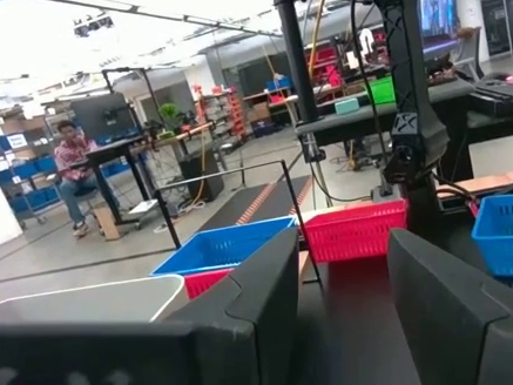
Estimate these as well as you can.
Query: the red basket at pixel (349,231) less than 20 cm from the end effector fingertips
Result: Nope.
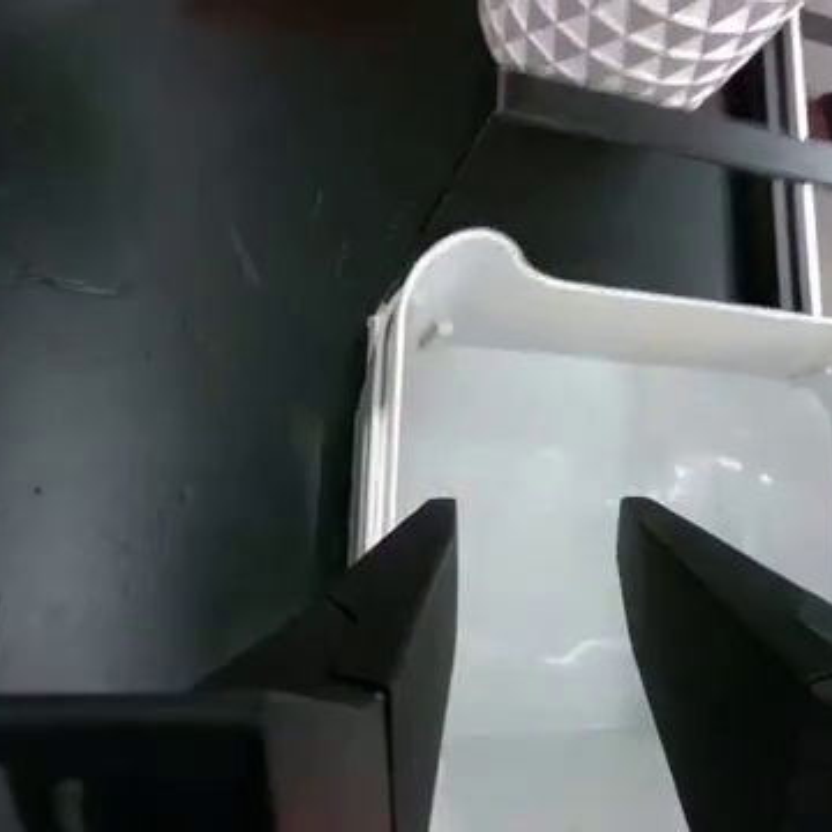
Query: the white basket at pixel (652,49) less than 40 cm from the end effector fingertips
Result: Yep.
